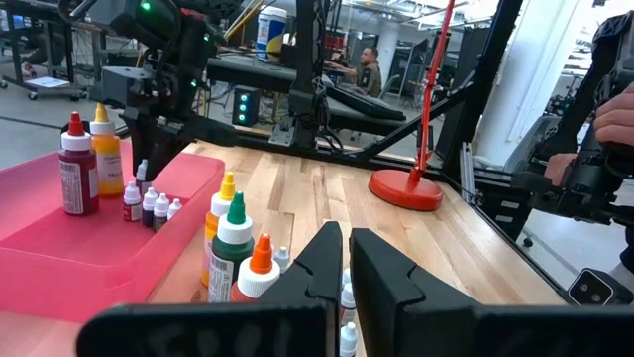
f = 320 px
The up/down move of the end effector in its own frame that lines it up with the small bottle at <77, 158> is 4 centimeters down.
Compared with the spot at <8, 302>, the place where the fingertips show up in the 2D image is higher.
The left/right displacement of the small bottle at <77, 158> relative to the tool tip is 29 centimeters to the left.
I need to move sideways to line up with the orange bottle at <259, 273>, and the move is 5 centimeters to the left.
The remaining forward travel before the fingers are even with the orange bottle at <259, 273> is 8 centimeters.
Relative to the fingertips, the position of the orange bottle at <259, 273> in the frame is lower.
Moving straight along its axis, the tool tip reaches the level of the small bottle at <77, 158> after 26 centimeters.
